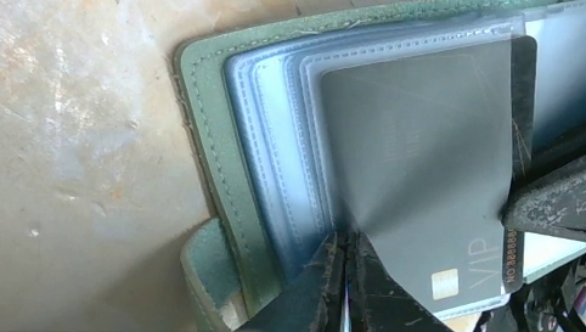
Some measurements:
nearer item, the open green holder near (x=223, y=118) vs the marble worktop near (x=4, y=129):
the marble worktop
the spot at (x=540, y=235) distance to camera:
15.8cm
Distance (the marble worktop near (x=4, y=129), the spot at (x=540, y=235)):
14.5cm
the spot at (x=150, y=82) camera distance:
11.4cm
